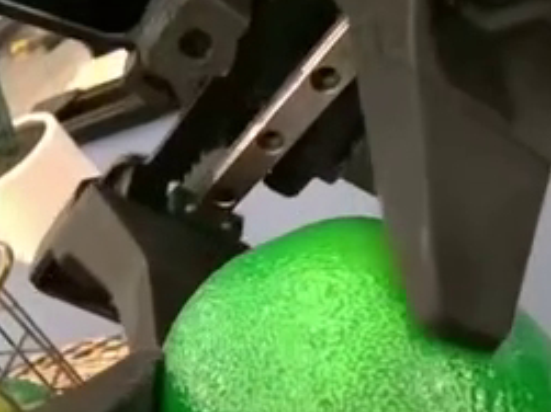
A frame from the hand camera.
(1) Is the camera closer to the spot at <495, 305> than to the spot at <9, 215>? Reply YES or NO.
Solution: YES
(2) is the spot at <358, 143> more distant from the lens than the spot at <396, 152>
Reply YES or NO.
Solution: YES
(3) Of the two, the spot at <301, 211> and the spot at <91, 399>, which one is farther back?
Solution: the spot at <301, 211>
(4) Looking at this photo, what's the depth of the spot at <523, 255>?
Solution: It's 3.7 inches away.
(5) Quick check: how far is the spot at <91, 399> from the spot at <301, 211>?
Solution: About 13.7 inches, straight-line.
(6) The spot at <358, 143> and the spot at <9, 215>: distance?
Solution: Best guess: 16.0 inches.
